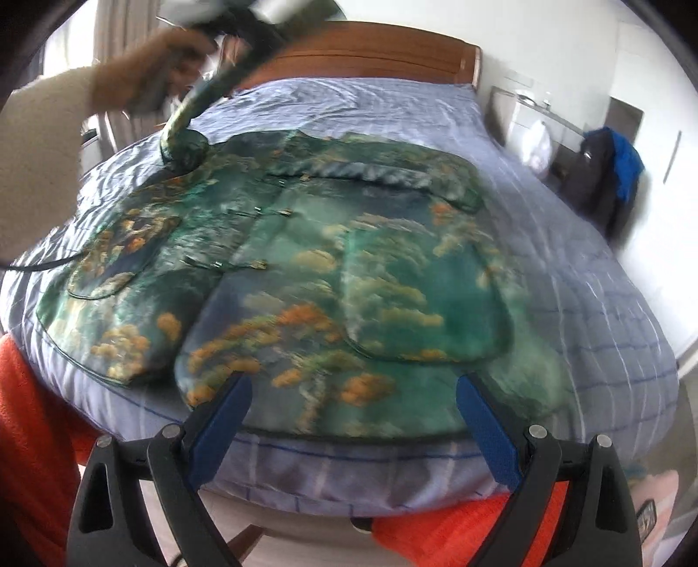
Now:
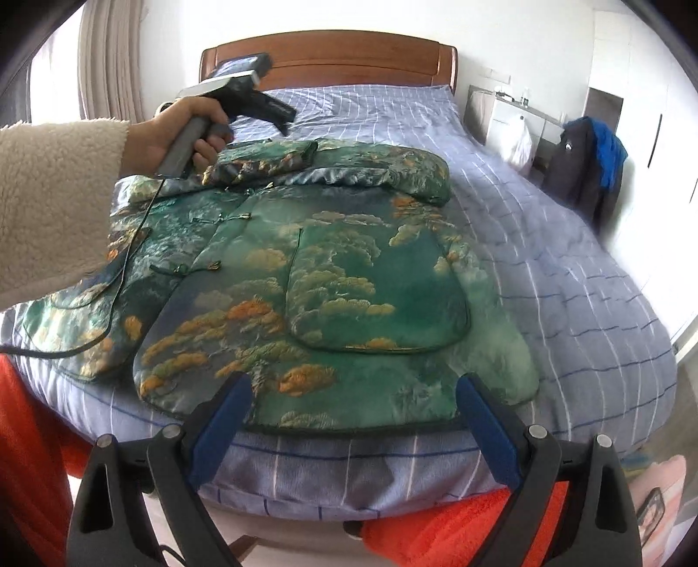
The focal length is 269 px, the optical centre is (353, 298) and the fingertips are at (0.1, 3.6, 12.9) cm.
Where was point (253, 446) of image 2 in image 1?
[303, 450]
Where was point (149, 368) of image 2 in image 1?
[197, 375]
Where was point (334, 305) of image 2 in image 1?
[391, 315]
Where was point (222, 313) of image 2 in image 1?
[274, 318]
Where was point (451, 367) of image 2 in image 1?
[495, 379]
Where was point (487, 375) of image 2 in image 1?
[524, 386]
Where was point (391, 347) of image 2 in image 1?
[443, 359]
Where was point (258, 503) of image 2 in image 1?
[289, 501]
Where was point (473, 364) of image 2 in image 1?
[513, 376]
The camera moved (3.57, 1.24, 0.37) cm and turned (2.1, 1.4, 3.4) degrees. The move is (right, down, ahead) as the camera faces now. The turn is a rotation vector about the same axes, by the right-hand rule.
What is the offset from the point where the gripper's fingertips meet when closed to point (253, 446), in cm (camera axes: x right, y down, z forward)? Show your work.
Same point in image 1: (303, 450)
Lens distortion: too large to triangulate
Estimated depth ≈ 14.7 cm
Right of the camera ≈ -6.5 cm
Down from the camera ≈ 9.7 cm
Offset = (right, down, depth) − fingertips = (-6.5, 9.7, 14.7) − (0.1, 3.6, 12.9) = (-6.6, 6.1, 1.8) cm
Between the fingers? no
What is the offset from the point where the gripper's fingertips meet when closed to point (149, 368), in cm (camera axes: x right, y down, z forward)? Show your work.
Same point in image 1: (197, 375)
Lens distortion: too large to triangulate
Estimated depth ≈ 13.1 cm
Right of the camera ≈ -13.0 cm
Down from the camera ≈ 4.5 cm
Offset = (right, down, depth) − fingertips = (-13.0, 4.5, 13.1) − (0.1, 3.6, 12.9) = (-13.1, 0.9, 0.2) cm
Between the fingers? no
